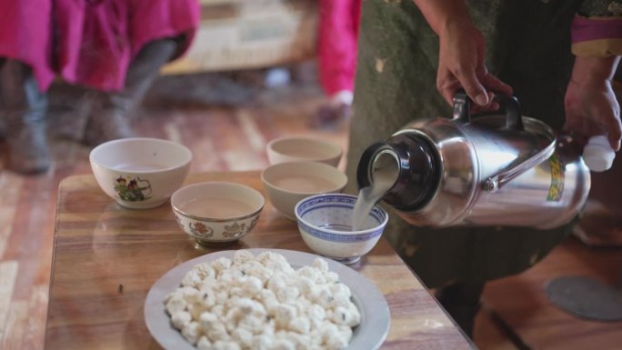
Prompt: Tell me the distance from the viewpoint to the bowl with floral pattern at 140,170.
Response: The bowl with floral pattern at 140,170 sits about 149.6 centimetres away.

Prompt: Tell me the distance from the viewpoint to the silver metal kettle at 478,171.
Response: The silver metal kettle at 478,171 sits about 133.8 centimetres away.

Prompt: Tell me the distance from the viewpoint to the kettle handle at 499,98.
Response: The kettle handle at 499,98 sits about 143.2 centimetres away.

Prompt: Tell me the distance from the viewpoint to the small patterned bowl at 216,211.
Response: The small patterned bowl at 216,211 sits about 140.1 centimetres away.

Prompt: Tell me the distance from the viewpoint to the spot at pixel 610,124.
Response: The spot at pixel 610,124 sits about 154.8 centimetres away.

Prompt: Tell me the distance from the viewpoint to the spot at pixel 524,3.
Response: The spot at pixel 524,3 sits about 152.5 centimetres away.

